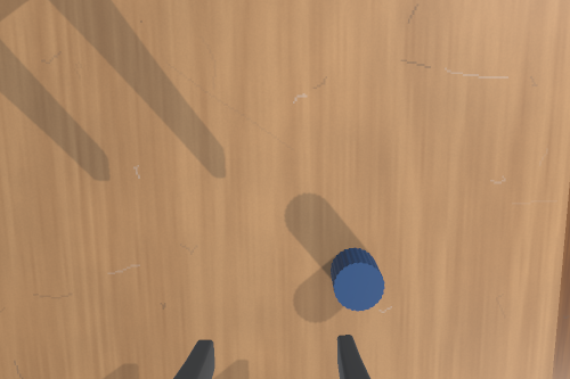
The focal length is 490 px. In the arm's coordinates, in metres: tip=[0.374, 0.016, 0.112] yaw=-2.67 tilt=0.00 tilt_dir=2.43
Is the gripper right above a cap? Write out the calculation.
Cap: at (357, 279)
Where the gripper would land: (281, 297)
Error right in the image ≈ 0.029 m
Error up in the image ≈ 0.013 m
Image right, in the arm's axes = (cos(yaw), sin(yaw)) = (cos(-2.67), sin(-2.67)) = (-0.891, -0.454)
Image up, in the arm's axes = (-sin(yaw), cos(yaw)) = (0.454, -0.891)
Move = error right × image right + error up × image up = 0.029 × (-0.891, -0.454) + 0.013 × (0.454, -0.891) = (-0.020, -0.025) m
New position = tip + move = (0.374, 0.016) + (-0.020, -0.025) = (0.354, -0.009) m
Length of the move = √((-0.020)² + (-0.025)²) = 0.032 m
Lined up (within 0.02 m)? 0.032 ≥ 0.02, so no
